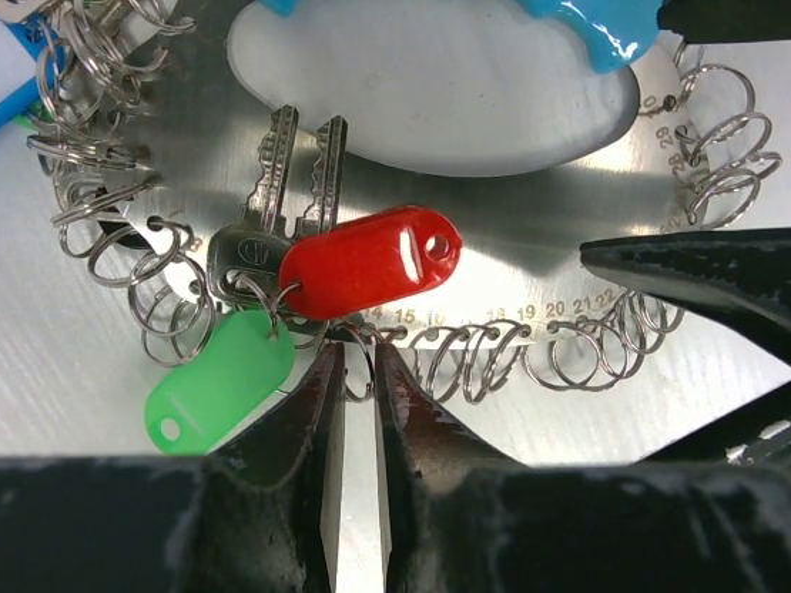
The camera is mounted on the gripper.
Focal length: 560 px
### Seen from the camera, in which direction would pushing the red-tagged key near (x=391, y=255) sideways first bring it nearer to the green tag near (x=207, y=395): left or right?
left

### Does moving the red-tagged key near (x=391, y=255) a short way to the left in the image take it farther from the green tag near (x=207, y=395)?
no

